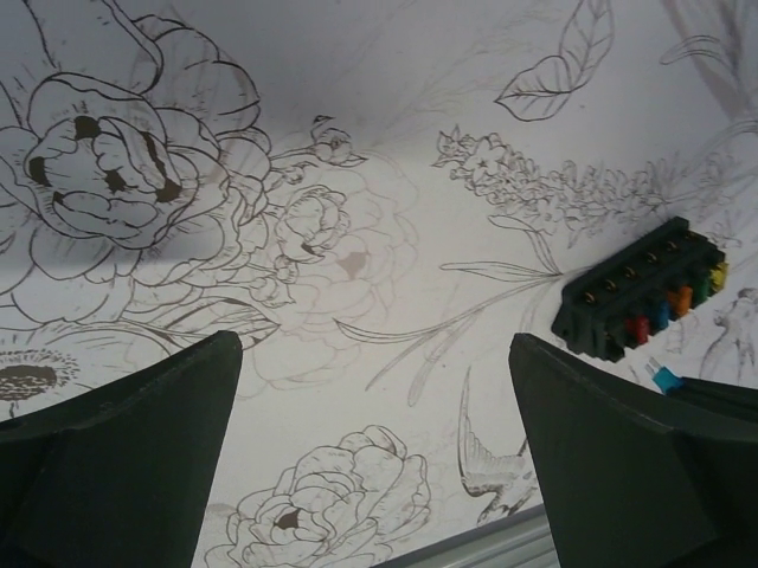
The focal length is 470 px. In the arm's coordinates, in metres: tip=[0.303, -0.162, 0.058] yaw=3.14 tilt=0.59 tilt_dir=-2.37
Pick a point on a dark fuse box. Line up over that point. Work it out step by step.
Dark fuse box: pixel (667, 272)
Going straight down, the gripper lands at: (309, 275)
Offset right in the picture: about 0.201 m
Offset up in the picture: about -0.030 m
Picture right, in the arm's axes = (cos(yaw), sin(yaw)) = (cos(3.14), sin(3.14)) = (-1.000, 0.002)
Picture up, in the arm's axes = (-sin(yaw), cos(yaw)) = (-0.002, -1.000)
Move = offset right * picture right + offset up * picture up = 0.201 * (-1.000, 0.002) + (-0.030) * (-0.002, -1.000) = (-0.201, 0.030) m
Goal = tip + move = (0.303, -0.162) + (-0.201, 0.030) = (0.102, -0.132) m
Length of the move = sqrt((-0.201)^2 + 0.030^2) = 0.203 m
Lined up before the move (within 0.02 m)? 0.203 >= 0.02, so no
